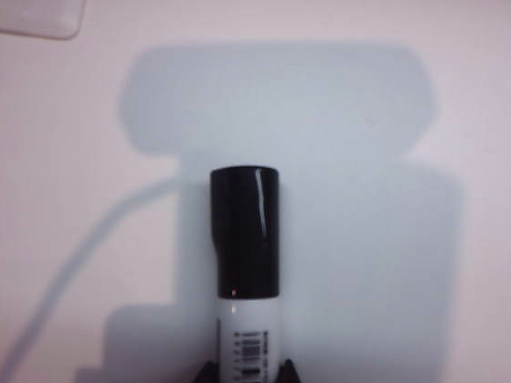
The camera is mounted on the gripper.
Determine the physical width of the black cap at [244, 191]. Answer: 1.5 centimetres
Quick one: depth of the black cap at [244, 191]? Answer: 9.4 centimetres
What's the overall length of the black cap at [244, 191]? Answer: 3.0 centimetres
